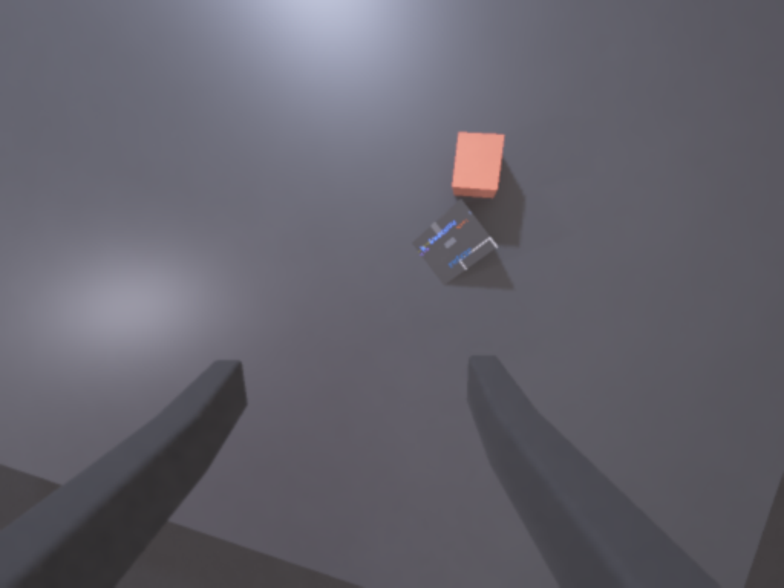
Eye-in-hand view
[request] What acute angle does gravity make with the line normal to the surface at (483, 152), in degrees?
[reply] 0
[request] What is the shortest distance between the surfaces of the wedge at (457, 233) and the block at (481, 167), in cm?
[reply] 0.7
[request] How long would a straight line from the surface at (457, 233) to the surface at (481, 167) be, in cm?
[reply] 5.4
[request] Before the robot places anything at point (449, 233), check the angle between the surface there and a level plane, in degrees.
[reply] 32
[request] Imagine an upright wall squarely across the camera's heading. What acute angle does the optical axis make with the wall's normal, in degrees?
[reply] 78
